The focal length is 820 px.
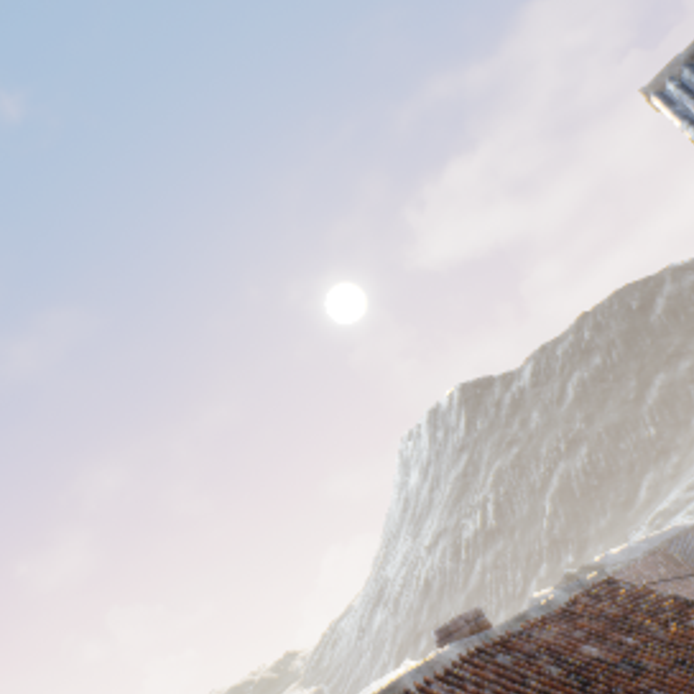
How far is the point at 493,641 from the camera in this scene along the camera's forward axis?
29.9ft

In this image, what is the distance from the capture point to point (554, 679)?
27.3 feet

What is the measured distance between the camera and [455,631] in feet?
32.6

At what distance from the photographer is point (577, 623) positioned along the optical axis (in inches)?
399

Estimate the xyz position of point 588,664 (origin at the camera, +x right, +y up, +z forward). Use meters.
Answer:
(2.50, -3.41, 8.91)

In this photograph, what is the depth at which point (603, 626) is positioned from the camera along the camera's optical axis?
33.4 ft

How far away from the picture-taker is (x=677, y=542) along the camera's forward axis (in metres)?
35.8

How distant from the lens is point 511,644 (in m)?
9.18

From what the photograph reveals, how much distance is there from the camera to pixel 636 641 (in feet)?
32.1

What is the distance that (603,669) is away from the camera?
8.82 meters
